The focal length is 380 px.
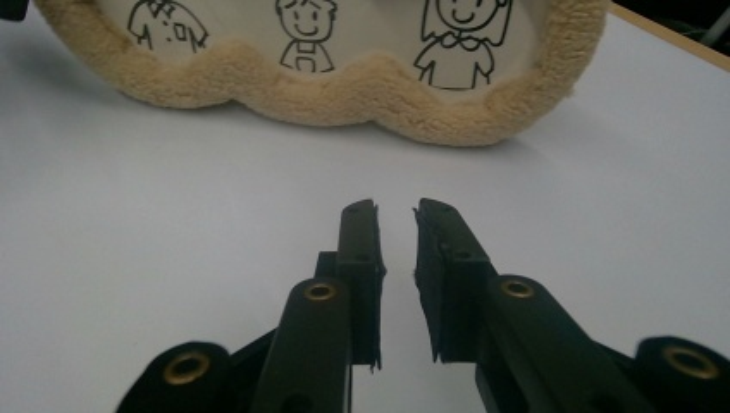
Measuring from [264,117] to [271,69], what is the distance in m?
0.034

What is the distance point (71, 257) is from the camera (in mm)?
178

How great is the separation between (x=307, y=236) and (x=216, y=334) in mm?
62

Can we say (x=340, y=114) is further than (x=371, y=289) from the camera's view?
Yes

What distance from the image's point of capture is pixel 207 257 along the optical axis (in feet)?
0.602

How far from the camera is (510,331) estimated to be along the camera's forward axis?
0.061 meters

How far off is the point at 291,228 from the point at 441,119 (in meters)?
0.106

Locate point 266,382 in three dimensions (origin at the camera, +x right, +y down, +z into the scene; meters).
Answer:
(-0.014, 0.025, 0.052)

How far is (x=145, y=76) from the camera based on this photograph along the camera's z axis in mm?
225

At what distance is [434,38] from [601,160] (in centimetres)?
14.0

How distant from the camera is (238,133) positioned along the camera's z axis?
0.231 metres

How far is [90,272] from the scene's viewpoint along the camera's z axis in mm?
174

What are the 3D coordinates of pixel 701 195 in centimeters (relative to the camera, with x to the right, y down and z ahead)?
(21.3, -0.7, 23.4)

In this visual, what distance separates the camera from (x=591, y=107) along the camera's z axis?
0.274 meters

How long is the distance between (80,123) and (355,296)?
238 mm

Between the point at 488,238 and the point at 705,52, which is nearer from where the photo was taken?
the point at 488,238

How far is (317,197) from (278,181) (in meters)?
0.025

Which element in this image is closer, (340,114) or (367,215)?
(367,215)

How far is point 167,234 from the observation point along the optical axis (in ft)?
0.618

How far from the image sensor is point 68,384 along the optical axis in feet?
0.486

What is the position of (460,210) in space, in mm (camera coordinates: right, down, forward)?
(54, 3, 212)

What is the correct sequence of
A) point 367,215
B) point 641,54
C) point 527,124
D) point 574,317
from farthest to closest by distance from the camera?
point 641,54, point 527,124, point 574,317, point 367,215

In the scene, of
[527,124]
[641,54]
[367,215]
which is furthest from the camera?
[641,54]
